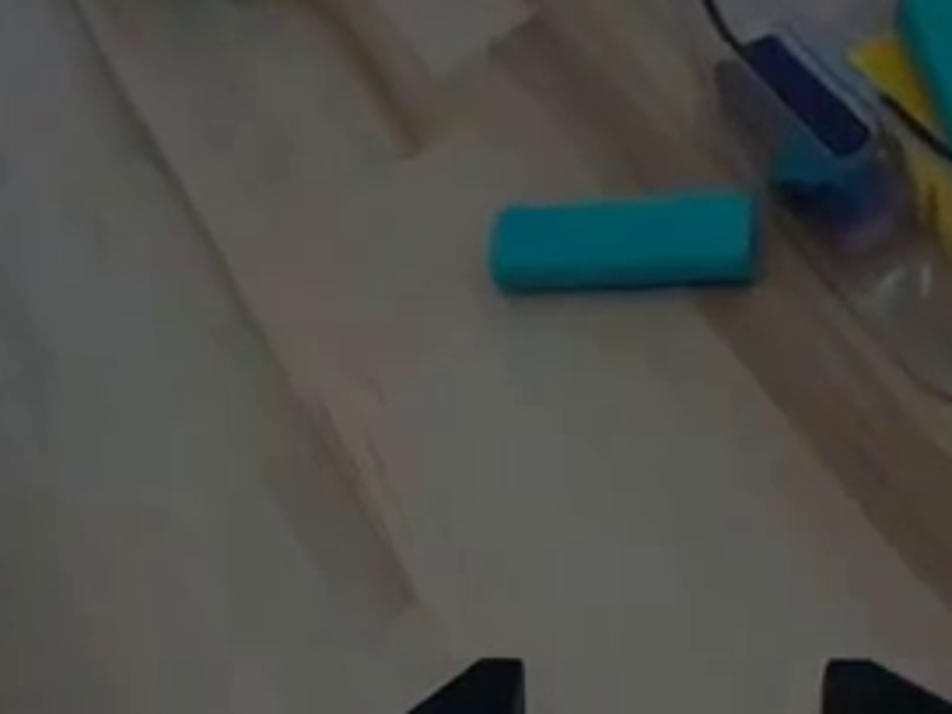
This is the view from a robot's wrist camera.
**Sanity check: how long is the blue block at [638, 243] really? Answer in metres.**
Roughly 0.076 m.

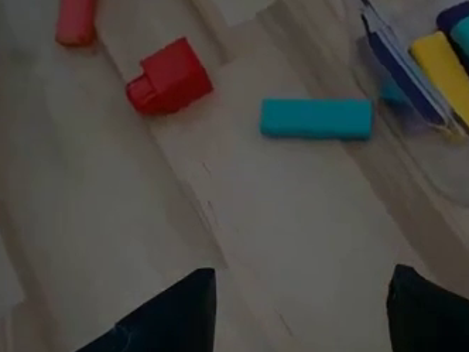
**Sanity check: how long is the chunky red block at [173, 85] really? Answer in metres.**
Roughly 0.057 m.

